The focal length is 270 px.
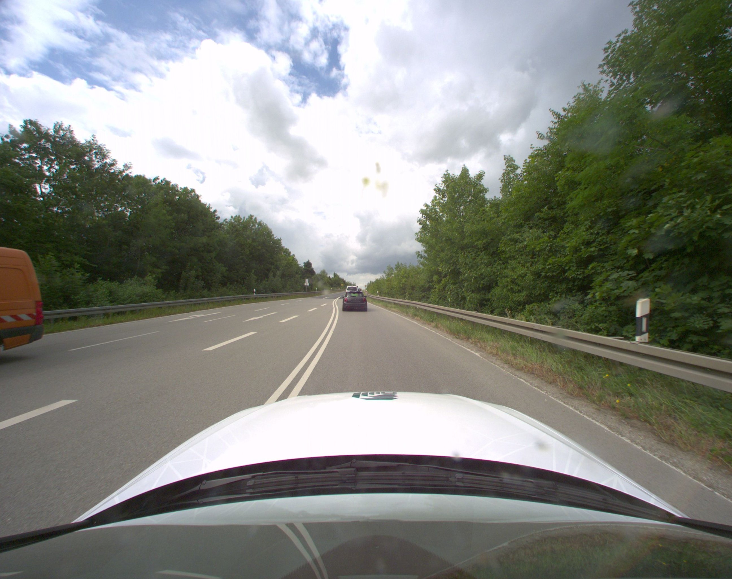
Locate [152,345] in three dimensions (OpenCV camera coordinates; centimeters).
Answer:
(-627, 165, 787)

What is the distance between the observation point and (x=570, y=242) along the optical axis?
681 cm

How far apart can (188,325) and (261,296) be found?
59.6 ft

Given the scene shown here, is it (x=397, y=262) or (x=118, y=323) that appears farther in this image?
(x=397, y=262)

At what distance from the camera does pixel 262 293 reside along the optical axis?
3340cm

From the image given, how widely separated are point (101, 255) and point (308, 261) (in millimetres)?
35343

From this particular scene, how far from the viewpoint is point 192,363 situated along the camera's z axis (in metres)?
5.86

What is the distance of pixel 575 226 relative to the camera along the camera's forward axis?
8076 mm

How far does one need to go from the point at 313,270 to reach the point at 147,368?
5131 cm

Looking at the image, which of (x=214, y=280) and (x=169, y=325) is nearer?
(x=169, y=325)

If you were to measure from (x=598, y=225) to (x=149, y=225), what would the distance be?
1095 inches

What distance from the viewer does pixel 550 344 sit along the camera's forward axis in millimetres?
5449

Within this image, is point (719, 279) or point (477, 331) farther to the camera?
point (477, 331)

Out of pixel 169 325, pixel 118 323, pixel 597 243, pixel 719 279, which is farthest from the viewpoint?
pixel 118 323

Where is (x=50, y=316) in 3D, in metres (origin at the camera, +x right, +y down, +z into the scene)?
(-8.07, 0.71, 6.89)

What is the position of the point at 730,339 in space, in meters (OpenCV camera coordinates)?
(5.19, 0.73, 3.96)

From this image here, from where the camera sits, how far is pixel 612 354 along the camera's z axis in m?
3.87

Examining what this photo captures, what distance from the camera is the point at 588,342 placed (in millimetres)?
4387

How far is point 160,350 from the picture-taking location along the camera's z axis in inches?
288

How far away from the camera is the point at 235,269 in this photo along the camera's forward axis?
34573mm

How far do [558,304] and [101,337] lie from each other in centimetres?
1477

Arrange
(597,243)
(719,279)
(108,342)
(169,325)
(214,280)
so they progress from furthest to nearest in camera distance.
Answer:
(214,280) > (169,325) > (108,342) > (597,243) > (719,279)

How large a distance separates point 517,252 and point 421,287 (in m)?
13.4
